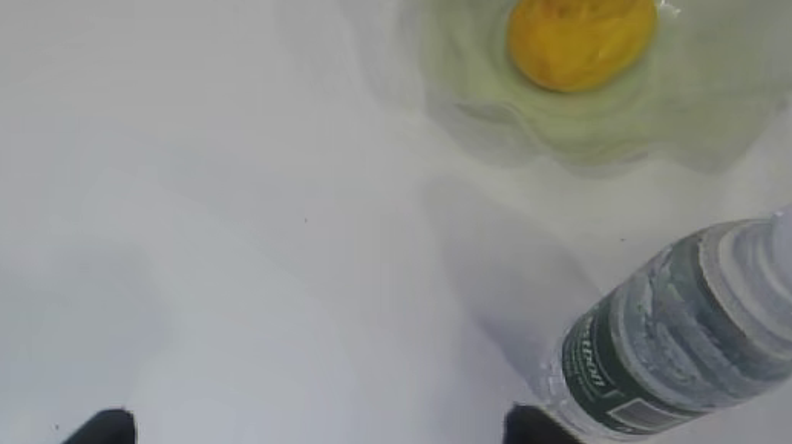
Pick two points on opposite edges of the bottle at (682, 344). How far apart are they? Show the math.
Actual size ≈ 5.9 cm
Edge pixels: (652, 257), (707, 413)
Size in the image = √((707 - 652)² + (413 - 257)²) = 165 px
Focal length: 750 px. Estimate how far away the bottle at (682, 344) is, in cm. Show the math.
Distance = focal length · actual size / size in the image = 750 · 5.9 / 165 = 26.8 cm
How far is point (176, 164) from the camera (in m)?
0.408
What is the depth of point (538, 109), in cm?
42.2
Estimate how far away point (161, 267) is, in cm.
38.5
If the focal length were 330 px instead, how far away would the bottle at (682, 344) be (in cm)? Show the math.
Distance = focal length · actual size / size in the image = 330 · 5.9 / 165 = 11.8 cm
